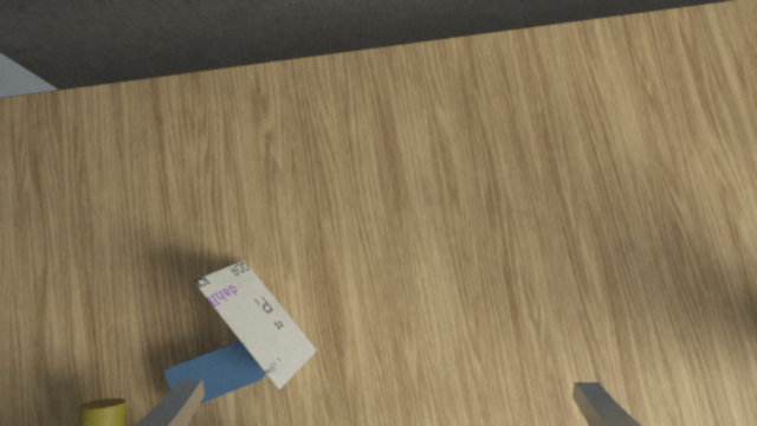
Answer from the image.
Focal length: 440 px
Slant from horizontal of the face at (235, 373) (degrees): 0
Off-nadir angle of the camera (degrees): 9
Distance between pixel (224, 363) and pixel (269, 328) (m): 0.046
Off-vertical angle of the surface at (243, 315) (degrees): 24
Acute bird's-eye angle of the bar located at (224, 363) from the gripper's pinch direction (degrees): 21
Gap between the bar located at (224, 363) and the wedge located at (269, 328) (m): 0.005
